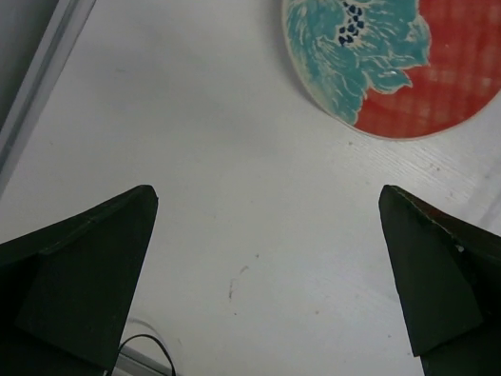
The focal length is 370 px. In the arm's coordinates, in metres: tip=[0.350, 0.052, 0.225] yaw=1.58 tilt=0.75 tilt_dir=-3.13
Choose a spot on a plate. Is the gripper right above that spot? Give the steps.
Plate: at (405, 11)
Going straight down, the gripper lands at: (274, 138)
Gap right in the image ≈ 0.118 m
Gap up in the image ≈ 0.115 m
Image right, in the arm's axes = (cos(yaw), sin(yaw)) = (cos(1.58), sin(1.58)) = (-0.009, 1.000)
Image up, in the arm's axes = (-sin(yaw), cos(yaw)) = (-1.000, -0.009)
Move = gap right × image right + gap up × image up = 0.118 × (-0.009, 1.000) + 0.115 × (-1.000, -0.009) = (-0.116, 0.117) m
New position = tip + move = (0.350, 0.052) + (-0.116, 0.117) = (0.234, 0.169) m
Length of the move = √((-0.116)² + 0.117²) = 0.165 m
Lined up (within 0.02 m)? 0.165 ≥ 0.02, so no
